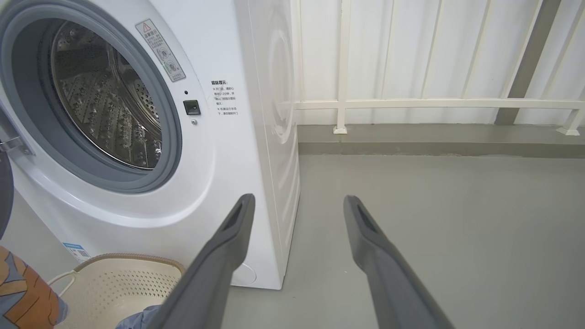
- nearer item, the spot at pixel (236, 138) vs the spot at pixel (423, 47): The spot at pixel (236, 138)
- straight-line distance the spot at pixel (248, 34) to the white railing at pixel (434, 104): 103.1 centimetres
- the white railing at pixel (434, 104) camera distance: 102.1 centimetres
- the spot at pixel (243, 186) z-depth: 37.1 centimetres
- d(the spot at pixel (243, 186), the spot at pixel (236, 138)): 8.6 centimetres
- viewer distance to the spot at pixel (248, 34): 28.1 centimetres
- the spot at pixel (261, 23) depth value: 31.7 centimetres
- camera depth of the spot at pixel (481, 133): 102.3 centimetres
